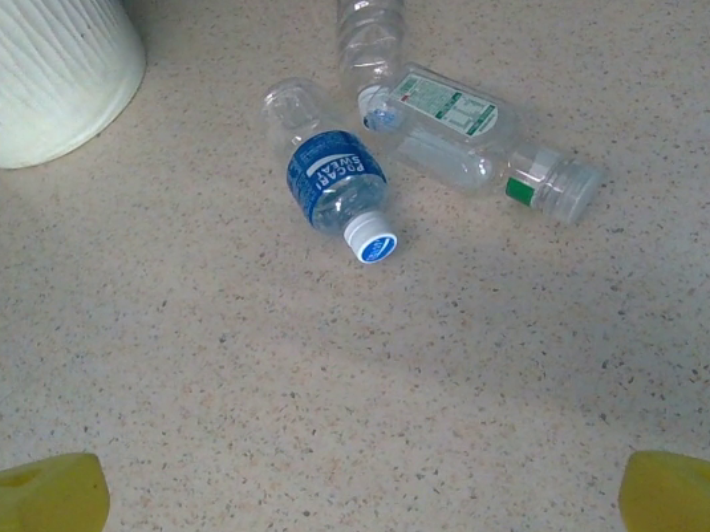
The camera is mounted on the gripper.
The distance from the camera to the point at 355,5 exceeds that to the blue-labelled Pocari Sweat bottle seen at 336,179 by 9.3 centimetres.
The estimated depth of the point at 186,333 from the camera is 38.4 centimetres.
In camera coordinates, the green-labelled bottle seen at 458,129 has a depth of 34.6 centimetres.
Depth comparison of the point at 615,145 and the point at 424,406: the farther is the point at 615,145.
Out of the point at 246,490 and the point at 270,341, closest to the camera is the point at 246,490.
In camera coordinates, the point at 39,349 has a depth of 40.8 centimetres.
